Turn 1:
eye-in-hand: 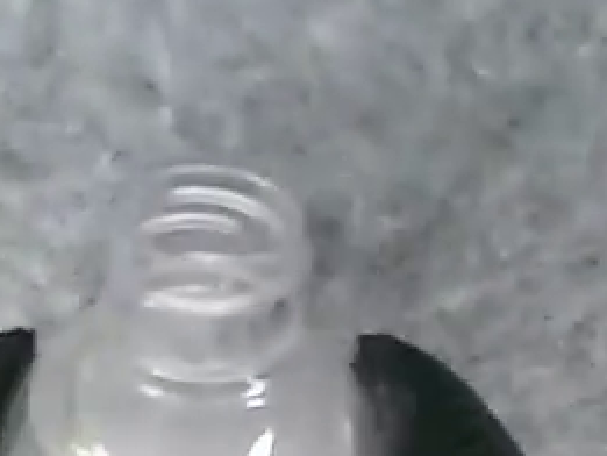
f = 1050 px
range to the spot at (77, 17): 11.3 centimetres
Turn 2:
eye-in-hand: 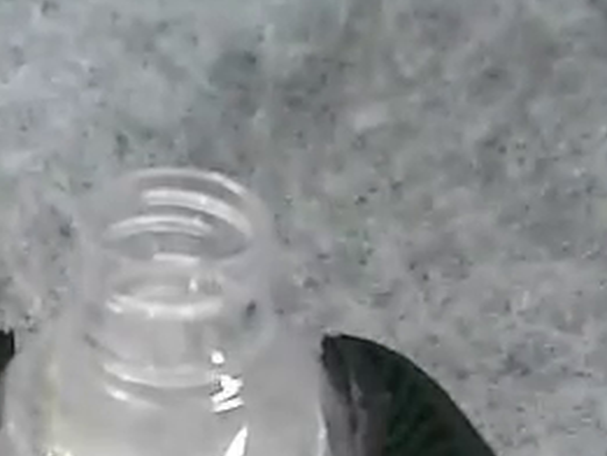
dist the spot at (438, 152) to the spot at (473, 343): 3.1 centimetres
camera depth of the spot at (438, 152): 13.9 centimetres
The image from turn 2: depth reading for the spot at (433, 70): 13.4 centimetres
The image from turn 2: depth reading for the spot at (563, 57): 13.3 centimetres
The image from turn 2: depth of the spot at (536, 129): 13.8 centimetres
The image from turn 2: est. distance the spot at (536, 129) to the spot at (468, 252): 2.0 centimetres
